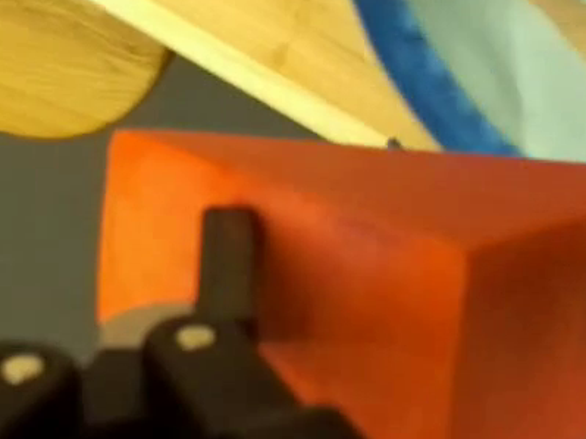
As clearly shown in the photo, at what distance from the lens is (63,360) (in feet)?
0.379

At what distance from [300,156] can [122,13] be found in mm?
382

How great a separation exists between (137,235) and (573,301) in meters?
0.071

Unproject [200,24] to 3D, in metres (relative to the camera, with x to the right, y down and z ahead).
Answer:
(-0.046, -0.097, 0.528)

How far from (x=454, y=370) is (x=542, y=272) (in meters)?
0.021

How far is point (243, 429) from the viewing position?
99 millimetres

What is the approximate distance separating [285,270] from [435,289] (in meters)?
0.025

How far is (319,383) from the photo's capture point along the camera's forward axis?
15.6cm

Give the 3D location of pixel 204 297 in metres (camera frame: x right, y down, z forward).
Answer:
(-0.011, 0.009, 0.132)

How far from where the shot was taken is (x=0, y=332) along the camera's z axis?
213.0 centimetres

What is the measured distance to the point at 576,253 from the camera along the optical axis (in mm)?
159

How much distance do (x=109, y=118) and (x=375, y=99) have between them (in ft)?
1.578

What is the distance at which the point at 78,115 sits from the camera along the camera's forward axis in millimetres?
964

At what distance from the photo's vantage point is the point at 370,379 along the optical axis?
0.150 m

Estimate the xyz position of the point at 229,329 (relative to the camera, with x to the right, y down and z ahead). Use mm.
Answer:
(-7, 13, 125)

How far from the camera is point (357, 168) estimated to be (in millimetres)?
176

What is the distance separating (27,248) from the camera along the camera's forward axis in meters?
1.982

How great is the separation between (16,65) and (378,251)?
2.814 feet
